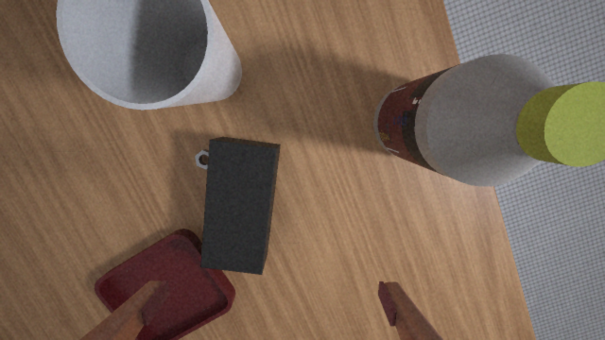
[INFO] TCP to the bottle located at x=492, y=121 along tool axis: 3.1 cm
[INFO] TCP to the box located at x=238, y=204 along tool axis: 12.7 cm
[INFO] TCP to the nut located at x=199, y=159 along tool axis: 16.3 cm
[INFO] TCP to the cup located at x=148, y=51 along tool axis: 12.2 cm
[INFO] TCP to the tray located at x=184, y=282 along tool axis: 15.8 cm
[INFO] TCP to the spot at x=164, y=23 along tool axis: 12.4 cm
